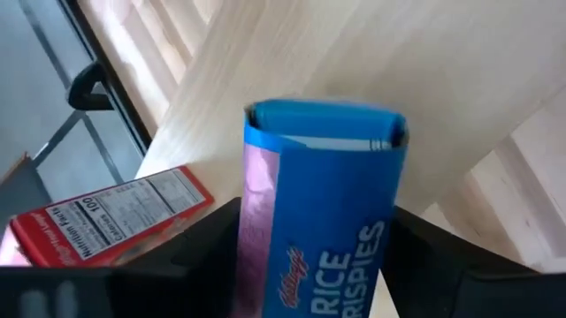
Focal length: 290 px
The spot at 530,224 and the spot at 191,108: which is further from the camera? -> the spot at 530,224
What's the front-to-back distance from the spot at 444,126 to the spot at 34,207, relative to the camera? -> 207.0 centimetres
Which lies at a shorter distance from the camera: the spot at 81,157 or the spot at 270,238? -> the spot at 270,238
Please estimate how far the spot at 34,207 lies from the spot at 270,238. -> 293.8 centimetres
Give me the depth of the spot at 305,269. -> 7.1 centimetres
